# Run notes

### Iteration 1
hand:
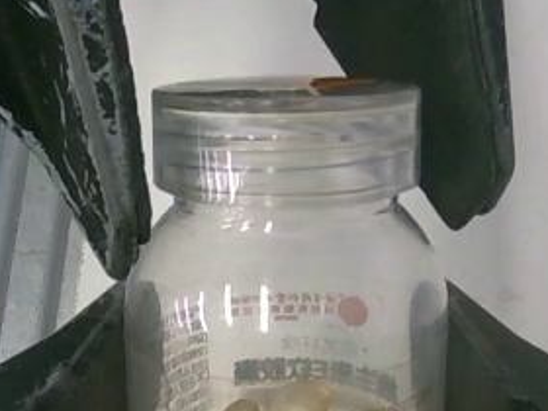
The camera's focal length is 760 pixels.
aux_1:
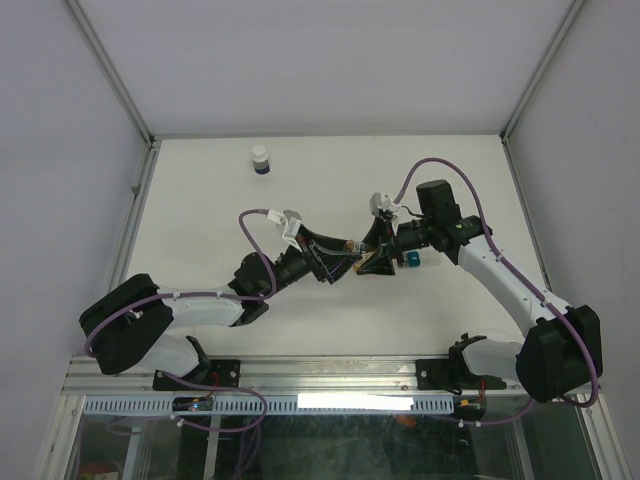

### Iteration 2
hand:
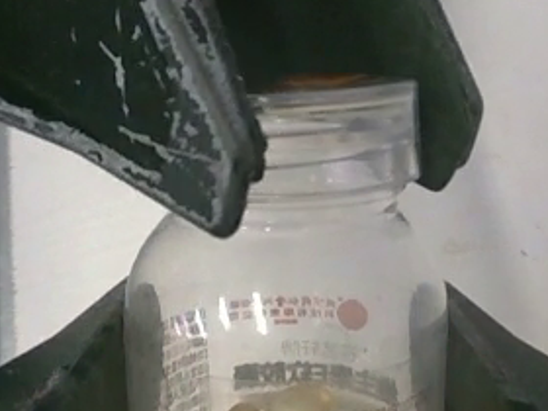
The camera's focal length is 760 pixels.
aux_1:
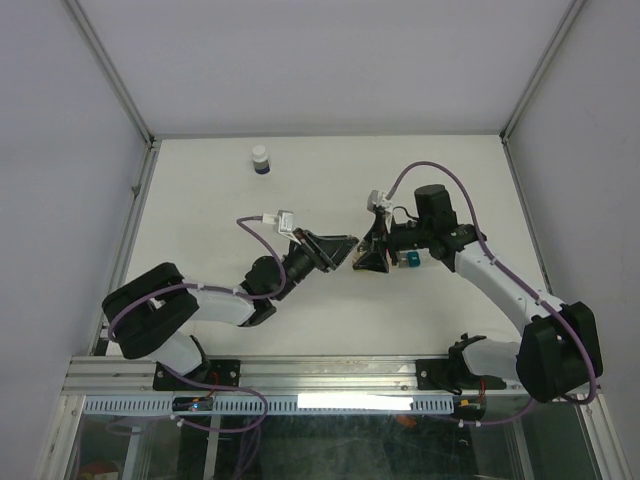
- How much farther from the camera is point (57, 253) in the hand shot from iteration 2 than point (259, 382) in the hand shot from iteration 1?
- 26.2cm.
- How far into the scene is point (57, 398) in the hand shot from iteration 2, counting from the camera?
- 8.8cm.
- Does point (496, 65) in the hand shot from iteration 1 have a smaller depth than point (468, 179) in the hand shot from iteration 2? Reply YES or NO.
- YES.
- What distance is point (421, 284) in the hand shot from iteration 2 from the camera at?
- 10.9cm.
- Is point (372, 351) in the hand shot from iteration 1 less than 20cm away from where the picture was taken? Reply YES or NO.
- YES.
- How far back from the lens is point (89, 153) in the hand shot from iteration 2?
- 10.4cm.
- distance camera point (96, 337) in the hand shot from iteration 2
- 10.9cm.
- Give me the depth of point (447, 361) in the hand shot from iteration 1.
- 11.7cm.
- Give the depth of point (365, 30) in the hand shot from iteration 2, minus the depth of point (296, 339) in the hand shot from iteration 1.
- 3.0cm.
